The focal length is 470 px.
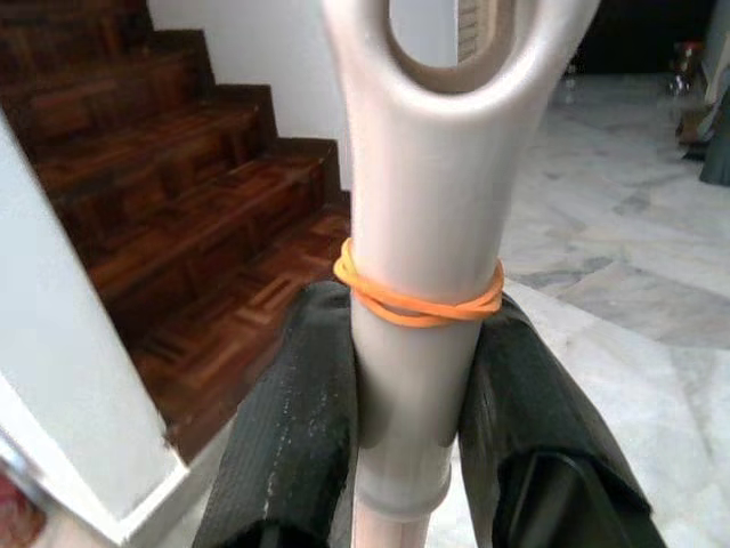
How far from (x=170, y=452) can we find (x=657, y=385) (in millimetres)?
1031

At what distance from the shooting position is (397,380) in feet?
0.237

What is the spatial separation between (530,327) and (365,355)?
0.031 m

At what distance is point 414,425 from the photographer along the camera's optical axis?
0.079 metres

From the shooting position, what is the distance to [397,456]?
0.086 meters

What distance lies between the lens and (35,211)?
1.880 ft

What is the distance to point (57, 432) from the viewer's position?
671 mm

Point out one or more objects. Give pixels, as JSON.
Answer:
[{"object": "pale broom handle", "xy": [422, 228]}, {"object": "orange rubber band", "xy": [418, 300]}]

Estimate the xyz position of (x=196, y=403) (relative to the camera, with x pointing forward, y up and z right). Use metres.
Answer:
(0.905, -0.259, -0.336)

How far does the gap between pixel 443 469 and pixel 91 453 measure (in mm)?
809

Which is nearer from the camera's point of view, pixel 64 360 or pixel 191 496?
pixel 64 360

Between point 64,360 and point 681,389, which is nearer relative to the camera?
point 64,360

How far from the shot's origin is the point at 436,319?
0.064 m

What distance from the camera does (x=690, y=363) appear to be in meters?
1.085

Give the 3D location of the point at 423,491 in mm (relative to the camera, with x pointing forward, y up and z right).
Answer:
(96, -45, 11)

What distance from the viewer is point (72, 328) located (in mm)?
651

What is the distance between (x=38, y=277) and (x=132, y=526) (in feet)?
1.594

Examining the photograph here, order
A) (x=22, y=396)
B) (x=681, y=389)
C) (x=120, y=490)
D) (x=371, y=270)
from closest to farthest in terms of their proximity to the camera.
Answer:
(x=371, y=270) → (x=22, y=396) → (x=120, y=490) → (x=681, y=389)
